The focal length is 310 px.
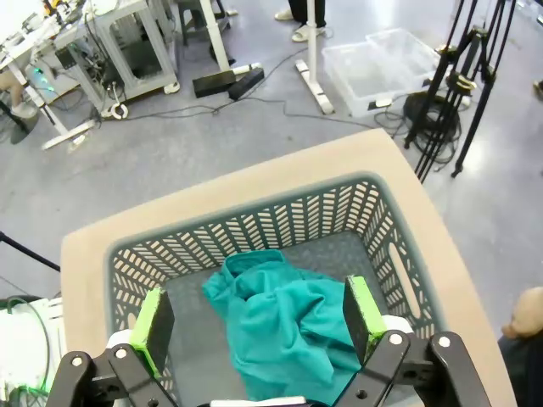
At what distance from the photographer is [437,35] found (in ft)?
6.619

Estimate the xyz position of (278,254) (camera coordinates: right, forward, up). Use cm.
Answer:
(0.9, 37.7, -5.3)

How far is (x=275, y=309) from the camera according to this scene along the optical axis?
0.757 ft

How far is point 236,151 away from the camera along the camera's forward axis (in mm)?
1587

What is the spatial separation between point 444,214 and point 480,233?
21.3 centimetres

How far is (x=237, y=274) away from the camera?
14.86 inches

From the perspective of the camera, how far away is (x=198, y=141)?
164.3 cm

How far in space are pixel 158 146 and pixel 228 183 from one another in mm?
1365

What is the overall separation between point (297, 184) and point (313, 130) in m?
1.232

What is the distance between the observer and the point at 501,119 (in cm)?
151.2

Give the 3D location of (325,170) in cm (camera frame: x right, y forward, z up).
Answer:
(8.1, 45.7, 6.2)

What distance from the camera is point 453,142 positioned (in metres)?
1.464

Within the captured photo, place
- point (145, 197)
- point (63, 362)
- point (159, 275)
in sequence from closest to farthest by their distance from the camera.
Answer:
point (63, 362), point (159, 275), point (145, 197)

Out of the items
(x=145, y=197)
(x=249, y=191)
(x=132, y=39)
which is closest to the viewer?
(x=249, y=191)

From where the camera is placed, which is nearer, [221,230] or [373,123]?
[221,230]

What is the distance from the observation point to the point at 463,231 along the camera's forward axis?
124.1 cm

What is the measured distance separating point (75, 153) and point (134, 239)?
1875mm

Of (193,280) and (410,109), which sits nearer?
(193,280)

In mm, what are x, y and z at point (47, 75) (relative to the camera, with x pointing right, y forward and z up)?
(-1828, 1846, 1110)

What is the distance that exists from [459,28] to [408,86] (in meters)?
1.245

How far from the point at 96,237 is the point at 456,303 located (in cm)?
55.0

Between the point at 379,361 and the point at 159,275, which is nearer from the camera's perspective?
the point at 379,361

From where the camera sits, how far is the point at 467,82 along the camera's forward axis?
790 millimetres
